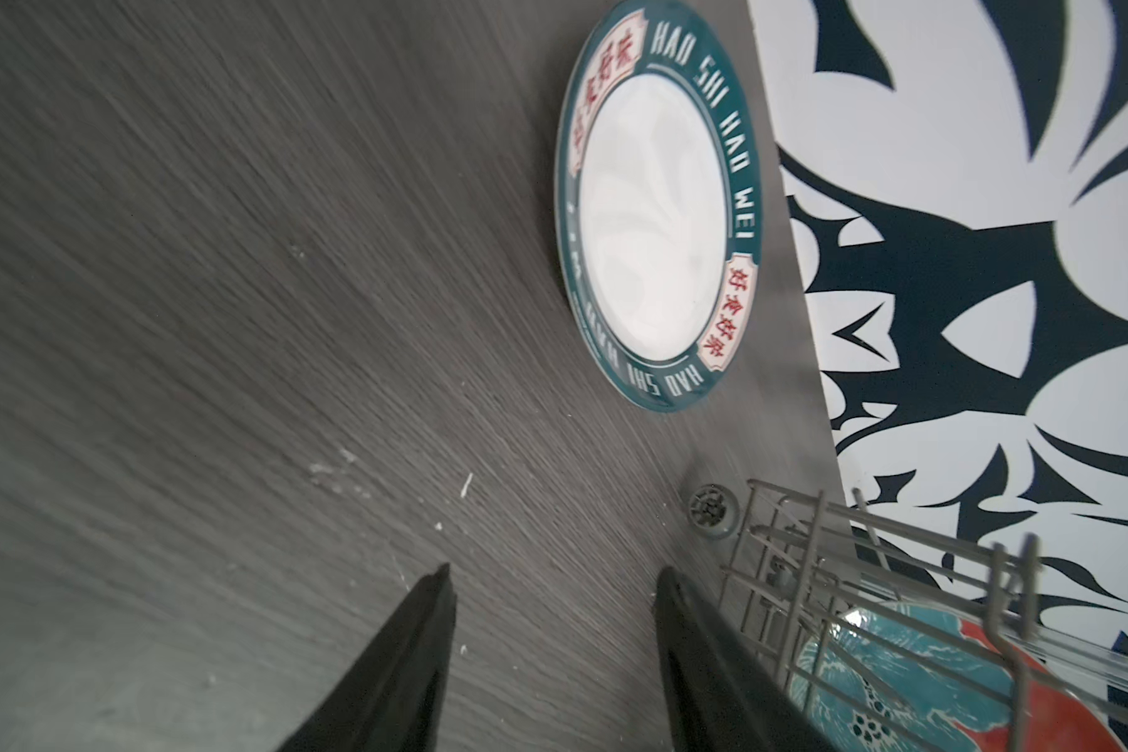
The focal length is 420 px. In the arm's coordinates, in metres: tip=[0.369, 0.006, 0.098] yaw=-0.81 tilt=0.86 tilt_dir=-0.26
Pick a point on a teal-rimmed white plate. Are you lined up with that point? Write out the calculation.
Teal-rimmed white plate: at (652, 208)
Spot straight below the gripper: (391, 501)
Gap right in the image ~ 0.147 m
Gap up in the image ~ 0.122 m
Image right, in the arm's axes = (cos(yaw), sin(yaw)) = (cos(-0.81), sin(-0.81)) = (0.689, -0.724)
Image up, in the arm's axes = (-sin(yaw), cos(yaw)) = (0.724, 0.689)
Move = gap right * image right + gap up * image up = 0.147 * (0.689, -0.724) + 0.122 * (0.724, 0.689) = (0.190, -0.022) m
Target = tip + move = (0.369, 0.006) + (0.190, -0.022) = (0.559, -0.016) m
Length of the move = sqrt(0.190**2 + (-0.022)**2) = 0.191 m
Lined up (within 0.02 m)? 0.191 >= 0.02, so no
